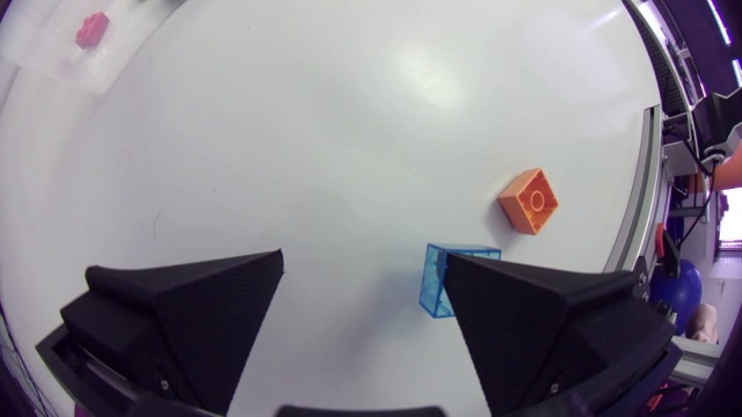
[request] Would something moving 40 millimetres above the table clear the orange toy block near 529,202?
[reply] yes
